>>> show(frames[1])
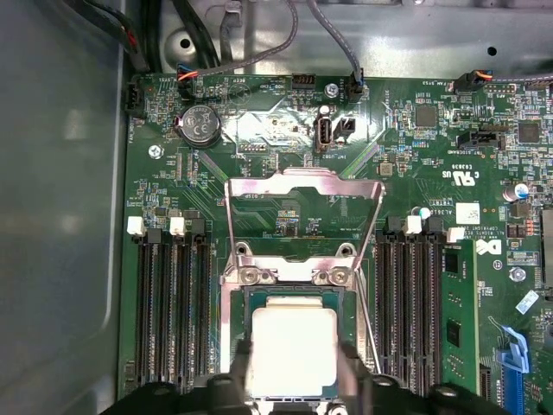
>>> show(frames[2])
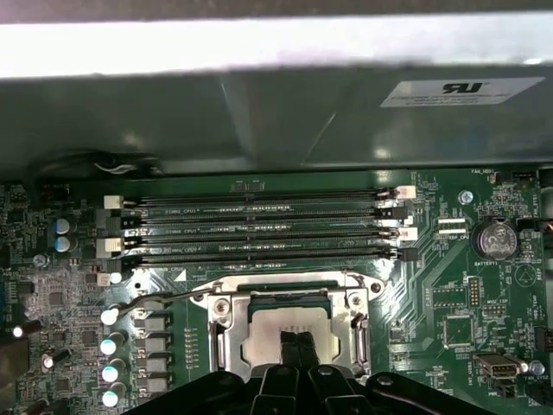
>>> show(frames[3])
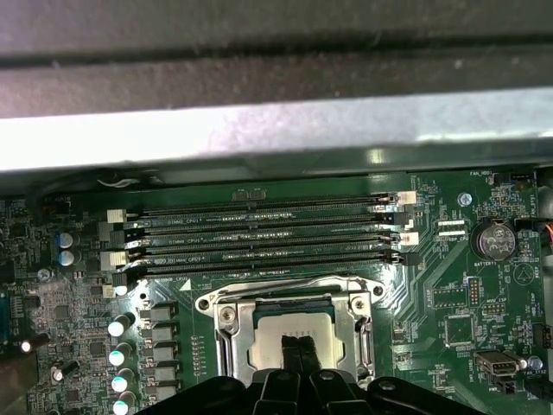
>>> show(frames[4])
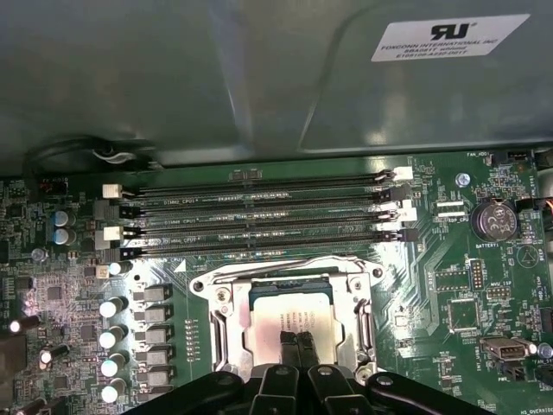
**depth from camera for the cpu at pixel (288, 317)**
Maybe 17.0 centimetres.

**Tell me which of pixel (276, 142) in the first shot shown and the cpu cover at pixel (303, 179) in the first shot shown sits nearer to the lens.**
That's the cpu cover at pixel (303, 179) in the first shot shown.

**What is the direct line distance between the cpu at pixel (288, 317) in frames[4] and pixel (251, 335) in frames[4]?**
~2.0 centimetres

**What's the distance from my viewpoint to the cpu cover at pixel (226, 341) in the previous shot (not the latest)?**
That's 17.7 centimetres.

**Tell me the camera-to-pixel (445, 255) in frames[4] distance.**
18.3 centimetres.

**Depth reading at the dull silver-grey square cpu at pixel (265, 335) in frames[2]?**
Roughly 17.3 centimetres.

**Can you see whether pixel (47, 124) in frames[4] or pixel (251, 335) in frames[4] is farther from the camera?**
Pixel (251, 335) in frames[4].

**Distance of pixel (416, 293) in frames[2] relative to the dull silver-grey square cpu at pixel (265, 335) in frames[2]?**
It's about 8.4 centimetres.

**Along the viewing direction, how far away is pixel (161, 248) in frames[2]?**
About 17.9 centimetres.

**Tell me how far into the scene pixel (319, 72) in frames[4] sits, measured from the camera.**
Roughly 9.3 centimetres from the viewpoint.

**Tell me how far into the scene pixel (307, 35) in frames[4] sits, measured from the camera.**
It's about 7.6 centimetres away.

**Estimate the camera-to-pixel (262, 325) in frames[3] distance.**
It's about 17.7 centimetres away.

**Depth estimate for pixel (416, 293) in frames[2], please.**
18.4 centimetres from the camera.

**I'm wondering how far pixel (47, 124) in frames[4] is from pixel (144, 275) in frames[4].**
8.6 centimetres or so.

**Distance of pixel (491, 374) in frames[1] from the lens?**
The depth is 17.8 centimetres.

